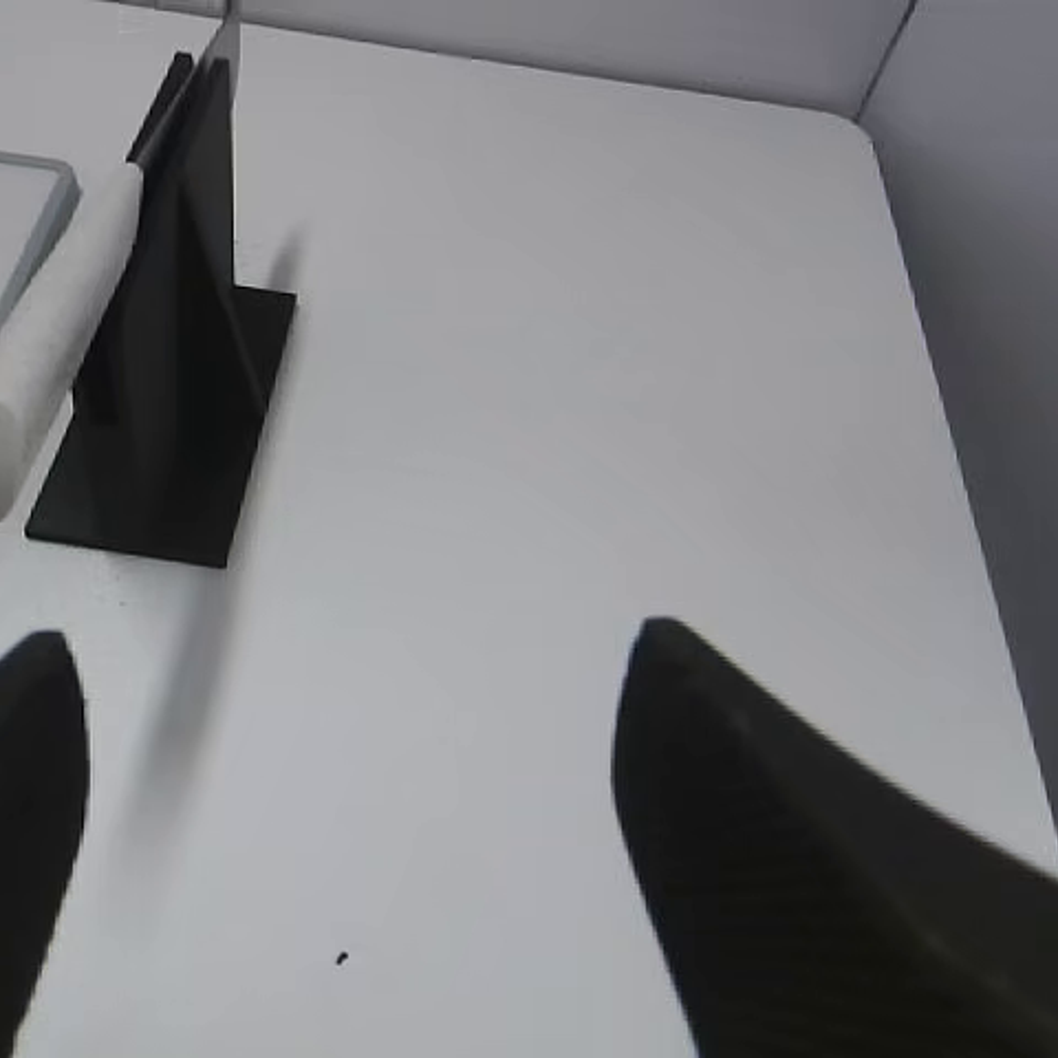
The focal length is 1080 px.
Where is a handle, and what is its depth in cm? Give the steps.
Pixel: (5, 413)
Edge pixels: (7, 319), (83, 355)
Size in pixels = sqrt((83 - 7)^2 + (355 - 319)^2) = 84 px
True size: about 2.1 cm
Distance = focal length * true size / size in pixels = 1080 * 2.1 / 84 = 27.0 cm
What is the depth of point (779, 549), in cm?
44.3
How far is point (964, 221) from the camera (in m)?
0.590
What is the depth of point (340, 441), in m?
0.459
